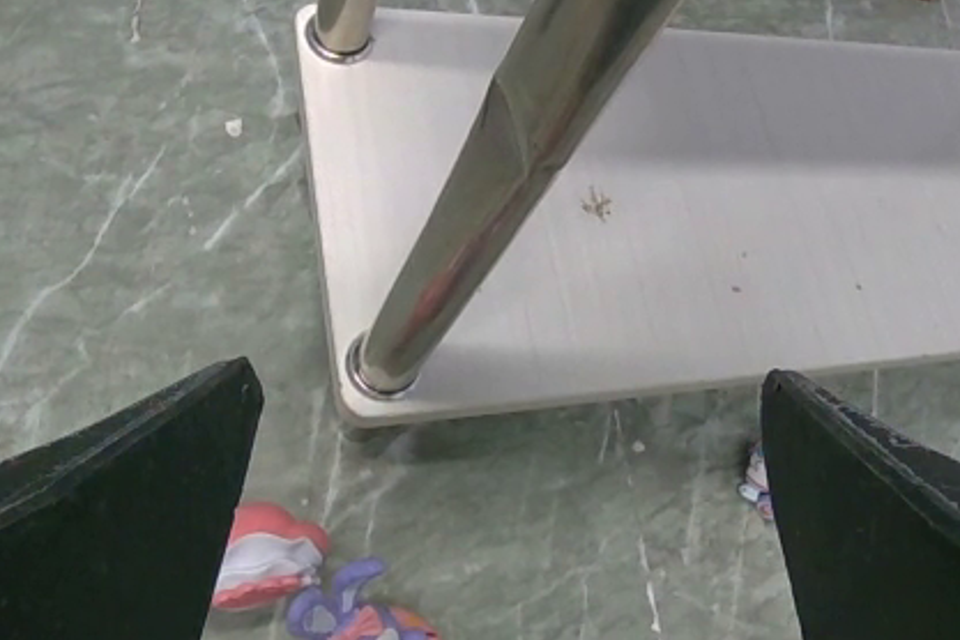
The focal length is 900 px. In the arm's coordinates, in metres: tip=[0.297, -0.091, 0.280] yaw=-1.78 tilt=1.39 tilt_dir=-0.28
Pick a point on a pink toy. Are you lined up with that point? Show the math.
Pink toy: at (275, 549)
Where the gripper would land, going straight down: (323, 580)
Offset right in the image: about -0.017 m
Offset up in the image: about 0.011 m
Image right, in the arm's axes = (cos(yaw), sin(yaw)) = (cos(-1.78), sin(-1.78)) = (-0.208, -0.978)
Image up, in the arm's axes = (-sin(yaw), cos(yaw)) = (0.978, -0.208)
Move = offset right * image right + offset up * image up = -0.017 * (-0.208, -0.978) + 0.011 * (0.978, -0.208) = (0.014, 0.014) m
Target = tip + move = (0.297, -0.091) + (0.014, 0.014) = (0.311, -0.077) m
Length of the move = sqrt(0.014^2 + 0.014^2) = 0.01980 m
Lined up (within 0.02 m)? 0.01980 < 0.02, so yes
